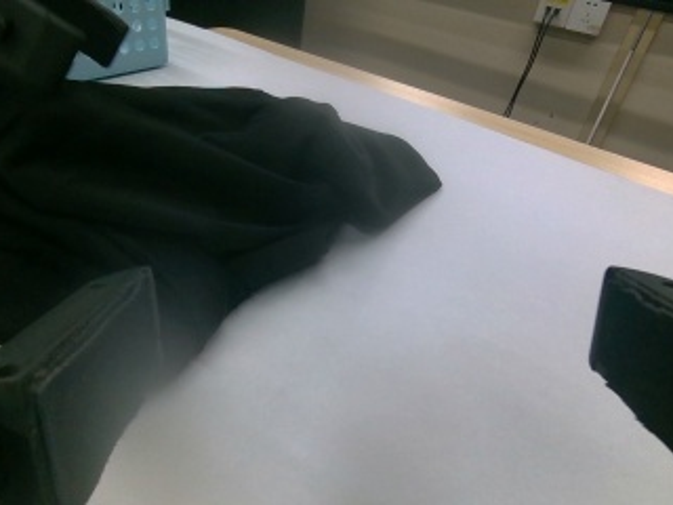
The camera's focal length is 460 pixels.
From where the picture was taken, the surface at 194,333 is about 178 mm away.
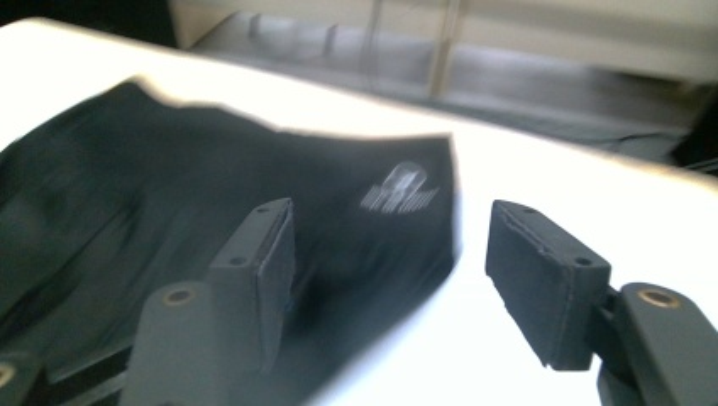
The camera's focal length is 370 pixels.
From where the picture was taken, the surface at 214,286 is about 65 mm away.
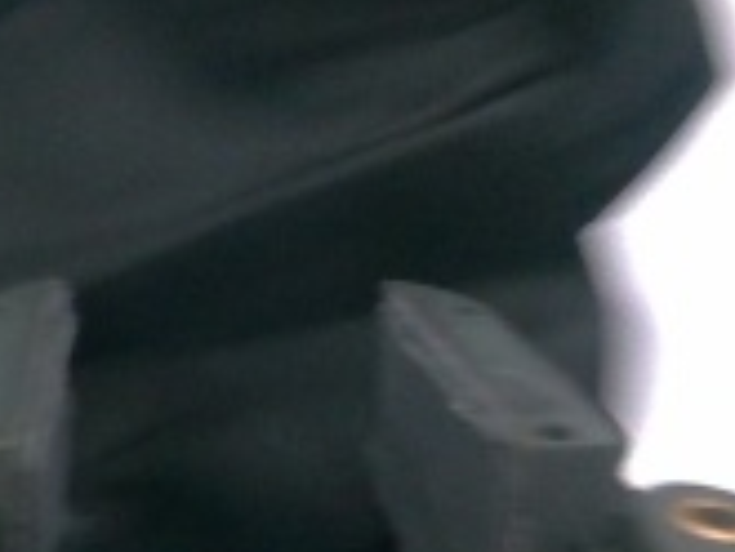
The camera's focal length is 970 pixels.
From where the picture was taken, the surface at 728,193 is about 219 mm away.
